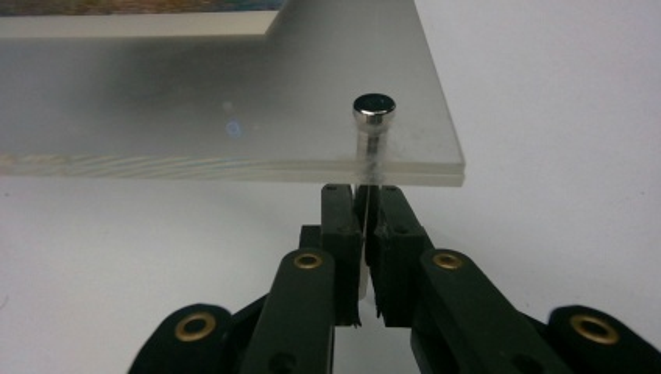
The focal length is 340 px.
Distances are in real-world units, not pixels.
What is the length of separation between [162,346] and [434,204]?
0.115m

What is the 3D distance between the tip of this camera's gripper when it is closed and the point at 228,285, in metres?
0.058

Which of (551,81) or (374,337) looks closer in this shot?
(374,337)

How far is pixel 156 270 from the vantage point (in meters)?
0.132

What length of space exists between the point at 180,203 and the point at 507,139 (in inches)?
6.00

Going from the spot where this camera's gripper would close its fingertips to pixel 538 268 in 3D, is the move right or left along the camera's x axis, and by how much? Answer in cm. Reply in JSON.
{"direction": "right", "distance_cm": 6.7}

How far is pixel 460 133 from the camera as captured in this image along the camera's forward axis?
162mm

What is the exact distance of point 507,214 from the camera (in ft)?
0.447

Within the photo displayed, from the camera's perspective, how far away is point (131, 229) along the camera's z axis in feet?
0.470

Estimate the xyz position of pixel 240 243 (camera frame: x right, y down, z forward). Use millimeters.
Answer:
(-36, 23, 136)

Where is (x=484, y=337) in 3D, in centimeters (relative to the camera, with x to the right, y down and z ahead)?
(2.2, 2.2, 4.9)

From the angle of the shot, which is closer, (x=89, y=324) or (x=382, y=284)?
(x=382, y=284)

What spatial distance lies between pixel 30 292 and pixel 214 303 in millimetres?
74

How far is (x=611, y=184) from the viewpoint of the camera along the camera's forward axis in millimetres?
141

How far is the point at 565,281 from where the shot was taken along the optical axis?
0.393ft

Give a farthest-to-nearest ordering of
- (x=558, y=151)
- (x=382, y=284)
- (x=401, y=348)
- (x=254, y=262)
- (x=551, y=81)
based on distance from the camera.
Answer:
1. (x=551, y=81)
2. (x=558, y=151)
3. (x=254, y=262)
4. (x=401, y=348)
5. (x=382, y=284)

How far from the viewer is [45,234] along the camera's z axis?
14.5cm

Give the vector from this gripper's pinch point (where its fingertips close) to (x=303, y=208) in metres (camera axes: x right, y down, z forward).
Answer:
(-0.020, 0.003, 0.032)

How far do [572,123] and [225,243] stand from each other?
16.9 centimetres

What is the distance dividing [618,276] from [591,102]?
93 millimetres

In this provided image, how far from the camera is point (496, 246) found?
0.422 feet

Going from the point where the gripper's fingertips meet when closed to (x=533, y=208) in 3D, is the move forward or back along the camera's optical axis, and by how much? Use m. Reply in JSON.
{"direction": "forward", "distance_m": 0.025}

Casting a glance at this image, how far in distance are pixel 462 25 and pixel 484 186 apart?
0.405 ft

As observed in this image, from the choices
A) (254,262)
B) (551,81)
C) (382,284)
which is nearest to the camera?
(382,284)

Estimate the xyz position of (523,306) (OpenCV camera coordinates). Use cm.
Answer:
(6.7, 4.1, 11.6)

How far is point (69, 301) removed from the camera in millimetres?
127
